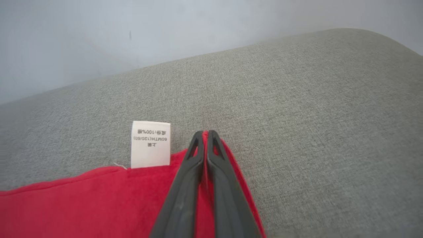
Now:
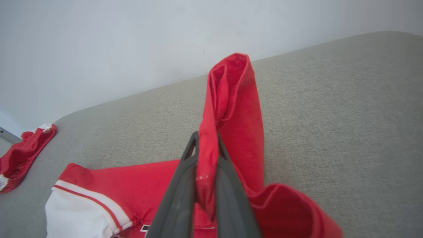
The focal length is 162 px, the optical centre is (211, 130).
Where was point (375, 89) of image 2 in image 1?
[375, 118]
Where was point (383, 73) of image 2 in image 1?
[373, 90]
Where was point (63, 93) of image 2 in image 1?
out of view
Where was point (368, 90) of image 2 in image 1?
[367, 120]
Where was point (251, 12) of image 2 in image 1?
out of view
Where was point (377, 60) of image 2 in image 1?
[357, 70]
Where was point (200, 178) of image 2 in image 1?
moved
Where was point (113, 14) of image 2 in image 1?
out of view
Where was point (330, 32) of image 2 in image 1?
[282, 28]
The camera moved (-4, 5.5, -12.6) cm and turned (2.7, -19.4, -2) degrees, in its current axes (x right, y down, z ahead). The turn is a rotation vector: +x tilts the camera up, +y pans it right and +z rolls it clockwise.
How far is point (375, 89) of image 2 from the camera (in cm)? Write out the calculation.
Same point in image 1: (375, 118)
Lens distortion: too large to triangulate
Depth ≈ 20.5 cm
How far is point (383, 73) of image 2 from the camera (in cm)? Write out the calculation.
Same point in image 1: (373, 90)
Lens distortion: too large to triangulate
Depth ≈ 22.0 cm
